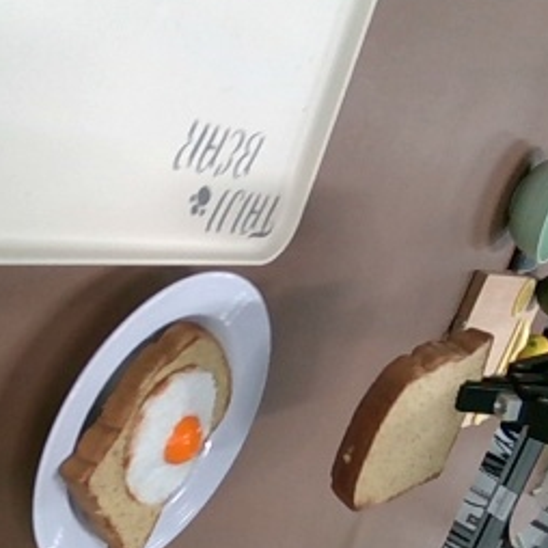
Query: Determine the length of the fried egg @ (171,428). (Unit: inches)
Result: 3.5 in.
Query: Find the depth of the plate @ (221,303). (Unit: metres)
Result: 0.533 m.
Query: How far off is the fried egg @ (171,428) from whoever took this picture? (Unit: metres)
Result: 0.507 m.
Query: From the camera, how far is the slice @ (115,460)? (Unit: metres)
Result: 0.483 m.
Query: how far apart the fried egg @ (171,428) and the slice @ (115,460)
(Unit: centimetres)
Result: 4.3 cm.
